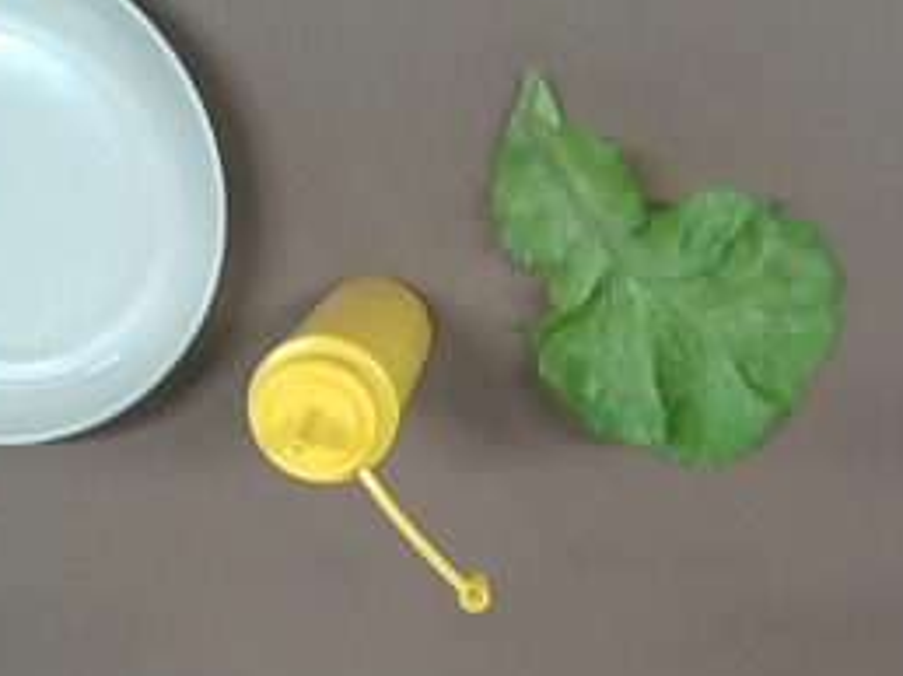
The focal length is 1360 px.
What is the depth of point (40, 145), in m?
0.527
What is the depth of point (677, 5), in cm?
51.9
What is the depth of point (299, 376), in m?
0.413
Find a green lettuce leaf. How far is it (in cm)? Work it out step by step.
Location: (694, 309)
Edges: (498, 217), (803, 383)
Size in pixels = sqrt((803 - 498)^2 + (383 - 217)^2) = 347 px
Physical size: about 14.2 cm
Depth = focal length * physical size / size in pixels = 1360 * 14.2 / 347 = 55.7 cm
